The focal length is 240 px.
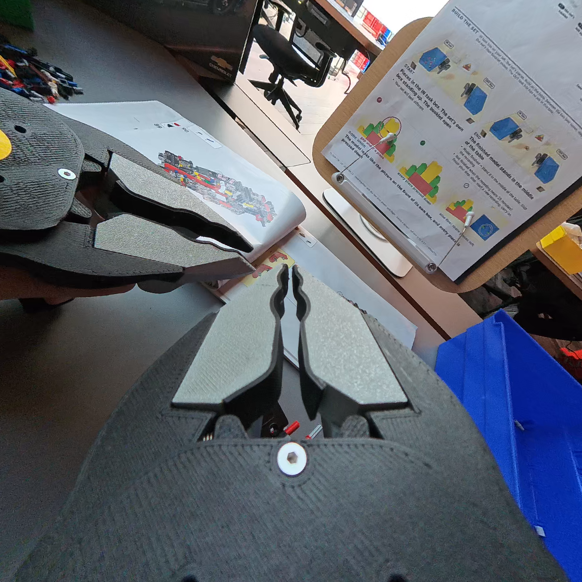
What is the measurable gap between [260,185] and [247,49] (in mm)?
2388

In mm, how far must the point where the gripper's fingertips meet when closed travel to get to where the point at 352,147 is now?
306

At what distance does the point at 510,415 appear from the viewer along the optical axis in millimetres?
213

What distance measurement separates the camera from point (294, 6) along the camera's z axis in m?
1.424

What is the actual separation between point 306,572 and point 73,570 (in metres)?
0.035

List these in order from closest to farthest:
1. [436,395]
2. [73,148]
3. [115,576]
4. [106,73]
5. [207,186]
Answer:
1. [115,576]
2. [436,395]
3. [73,148]
4. [207,186]
5. [106,73]

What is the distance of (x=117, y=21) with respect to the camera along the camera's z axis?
0.434 meters

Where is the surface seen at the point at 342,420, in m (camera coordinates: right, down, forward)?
(0.015, 0.036, 0.068)

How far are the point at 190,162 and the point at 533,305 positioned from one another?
243.1 centimetres

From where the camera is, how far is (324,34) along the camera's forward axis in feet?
4.595

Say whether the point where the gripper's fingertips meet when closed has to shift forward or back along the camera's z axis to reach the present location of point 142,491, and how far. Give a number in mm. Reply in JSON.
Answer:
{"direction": "back", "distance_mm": 108}

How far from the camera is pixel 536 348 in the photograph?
32.9cm

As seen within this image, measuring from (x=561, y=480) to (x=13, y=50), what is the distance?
830 millimetres

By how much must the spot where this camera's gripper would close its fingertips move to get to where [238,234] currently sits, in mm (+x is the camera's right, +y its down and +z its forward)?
(-38, -28, 27)

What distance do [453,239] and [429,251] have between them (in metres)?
0.038

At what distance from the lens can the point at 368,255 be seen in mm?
444

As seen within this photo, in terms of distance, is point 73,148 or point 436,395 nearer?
point 436,395

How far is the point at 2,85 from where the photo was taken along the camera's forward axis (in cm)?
25.0

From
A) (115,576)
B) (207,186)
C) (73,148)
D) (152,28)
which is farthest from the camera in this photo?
(152,28)

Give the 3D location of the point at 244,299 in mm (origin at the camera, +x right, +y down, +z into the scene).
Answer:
(-20, 4, 104)

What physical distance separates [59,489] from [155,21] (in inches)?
26.89

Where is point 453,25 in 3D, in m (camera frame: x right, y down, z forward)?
(0.210, -0.343, 0.316)

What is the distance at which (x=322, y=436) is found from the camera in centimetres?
22.8

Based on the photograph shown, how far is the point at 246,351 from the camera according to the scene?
7.9 centimetres

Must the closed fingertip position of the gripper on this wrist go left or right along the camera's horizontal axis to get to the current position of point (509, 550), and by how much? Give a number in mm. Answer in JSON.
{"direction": "right", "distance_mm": 35}

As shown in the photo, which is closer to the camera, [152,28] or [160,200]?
[160,200]

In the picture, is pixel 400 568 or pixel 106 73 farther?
pixel 106 73
